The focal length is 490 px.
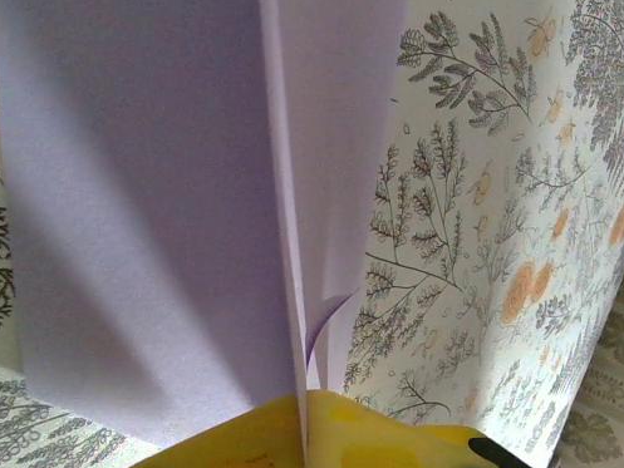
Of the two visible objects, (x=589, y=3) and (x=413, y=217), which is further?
(x=589, y=3)

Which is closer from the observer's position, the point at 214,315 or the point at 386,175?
the point at 214,315

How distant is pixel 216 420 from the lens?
12.5cm

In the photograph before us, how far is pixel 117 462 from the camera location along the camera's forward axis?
0.353 ft

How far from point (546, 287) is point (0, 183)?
0.326 m

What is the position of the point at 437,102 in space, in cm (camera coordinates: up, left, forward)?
(4.2, -4.0, 15.8)

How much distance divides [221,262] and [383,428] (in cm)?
5.2

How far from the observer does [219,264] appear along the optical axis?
0.109 meters

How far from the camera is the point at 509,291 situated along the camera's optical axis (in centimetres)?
27.0

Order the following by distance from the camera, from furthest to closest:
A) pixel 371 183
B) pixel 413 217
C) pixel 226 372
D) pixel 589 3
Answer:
pixel 589 3, pixel 413 217, pixel 371 183, pixel 226 372

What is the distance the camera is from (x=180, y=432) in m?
0.118

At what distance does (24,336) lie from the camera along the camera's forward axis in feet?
0.275

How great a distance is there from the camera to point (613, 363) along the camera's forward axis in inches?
23.99

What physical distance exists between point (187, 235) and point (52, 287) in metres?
0.027

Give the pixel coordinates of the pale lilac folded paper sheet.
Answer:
(145, 187)

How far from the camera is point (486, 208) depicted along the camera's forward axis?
21.3 cm

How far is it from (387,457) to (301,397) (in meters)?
0.020

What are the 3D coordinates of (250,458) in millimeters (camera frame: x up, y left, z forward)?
(-32, 9, 69)
